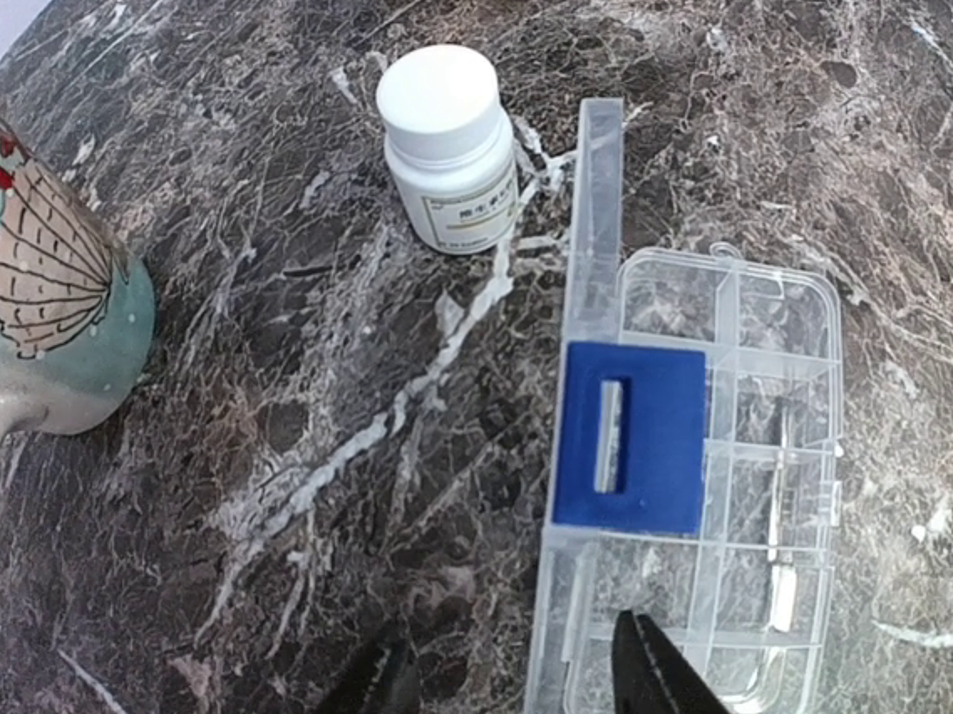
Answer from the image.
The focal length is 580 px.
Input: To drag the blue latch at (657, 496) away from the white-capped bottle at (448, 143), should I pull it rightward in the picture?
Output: yes
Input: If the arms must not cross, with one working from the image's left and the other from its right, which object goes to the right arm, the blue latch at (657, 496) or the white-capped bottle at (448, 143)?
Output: the blue latch
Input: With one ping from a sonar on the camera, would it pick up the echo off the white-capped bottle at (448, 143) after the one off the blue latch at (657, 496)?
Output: yes
